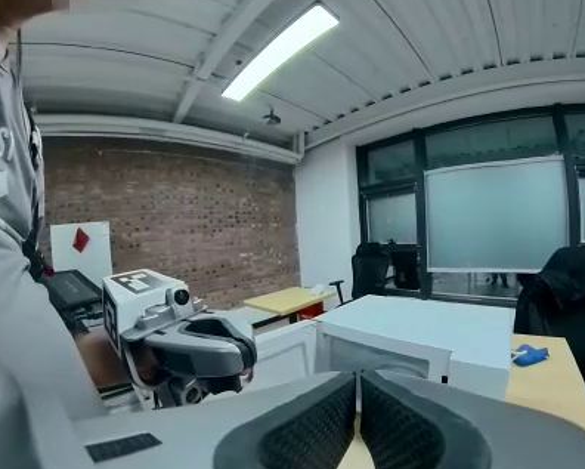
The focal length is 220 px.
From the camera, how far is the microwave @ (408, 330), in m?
0.400
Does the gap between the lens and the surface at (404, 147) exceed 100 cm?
Yes
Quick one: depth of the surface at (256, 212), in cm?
353.5
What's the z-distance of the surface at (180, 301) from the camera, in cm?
23.9
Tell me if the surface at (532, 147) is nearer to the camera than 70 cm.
No
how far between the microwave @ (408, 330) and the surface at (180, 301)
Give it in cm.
42.0
